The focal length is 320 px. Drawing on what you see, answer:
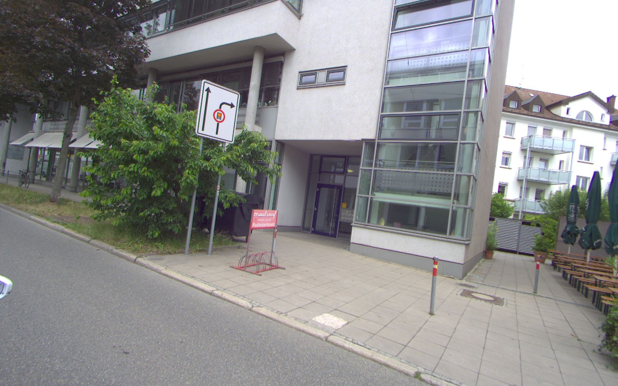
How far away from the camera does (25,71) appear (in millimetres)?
13620

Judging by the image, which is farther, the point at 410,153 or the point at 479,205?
the point at 410,153

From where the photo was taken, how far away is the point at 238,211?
355 inches

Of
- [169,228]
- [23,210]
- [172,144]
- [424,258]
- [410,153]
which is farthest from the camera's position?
[410,153]

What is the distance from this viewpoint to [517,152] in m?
33.3

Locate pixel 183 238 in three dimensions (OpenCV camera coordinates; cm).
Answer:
(-326, 90, 816)

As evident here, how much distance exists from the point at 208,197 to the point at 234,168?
3.55 ft

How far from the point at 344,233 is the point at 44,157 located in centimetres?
2475

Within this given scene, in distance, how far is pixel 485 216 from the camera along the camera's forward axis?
1349cm

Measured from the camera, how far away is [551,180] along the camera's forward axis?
103 feet

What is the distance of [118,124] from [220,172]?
2534 millimetres

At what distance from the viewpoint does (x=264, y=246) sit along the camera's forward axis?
31.2ft

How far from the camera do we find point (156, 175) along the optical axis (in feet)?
22.5

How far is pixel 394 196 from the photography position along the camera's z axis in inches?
406

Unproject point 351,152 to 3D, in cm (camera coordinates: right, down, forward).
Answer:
(172, -195, 1309)

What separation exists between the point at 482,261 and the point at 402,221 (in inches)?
154

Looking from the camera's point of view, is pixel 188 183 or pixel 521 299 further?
pixel 521 299

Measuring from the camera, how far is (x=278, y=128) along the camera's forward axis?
1260 cm

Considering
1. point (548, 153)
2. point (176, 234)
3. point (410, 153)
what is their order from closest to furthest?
point (176, 234)
point (410, 153)
point (548, 153)

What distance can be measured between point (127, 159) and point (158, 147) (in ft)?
3.82

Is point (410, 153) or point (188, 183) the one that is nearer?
point (188, 183)

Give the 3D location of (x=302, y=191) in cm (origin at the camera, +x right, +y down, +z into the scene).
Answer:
(-35, -45, 1465)

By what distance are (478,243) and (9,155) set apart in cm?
4068
